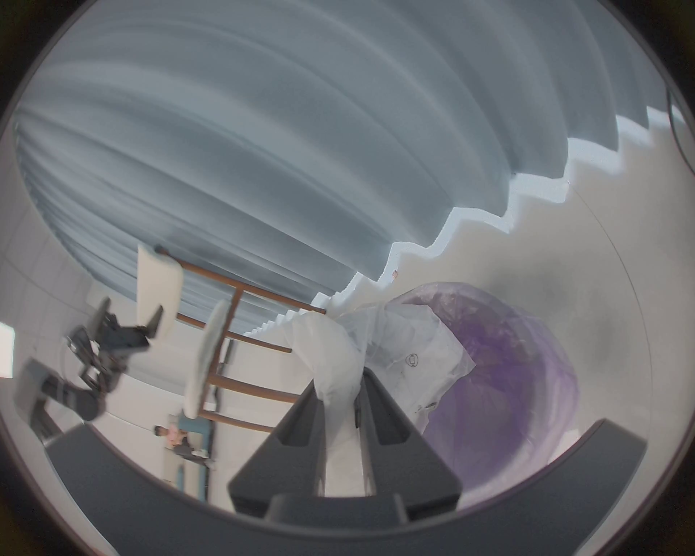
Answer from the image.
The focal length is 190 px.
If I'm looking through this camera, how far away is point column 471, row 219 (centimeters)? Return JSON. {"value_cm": 43.1}
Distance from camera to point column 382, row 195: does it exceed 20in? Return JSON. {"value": false}
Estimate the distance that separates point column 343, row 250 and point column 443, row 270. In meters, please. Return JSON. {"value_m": 0.278}
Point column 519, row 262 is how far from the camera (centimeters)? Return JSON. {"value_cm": 30.9}
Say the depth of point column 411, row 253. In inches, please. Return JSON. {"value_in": 22.7}
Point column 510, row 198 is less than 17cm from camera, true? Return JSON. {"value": false}
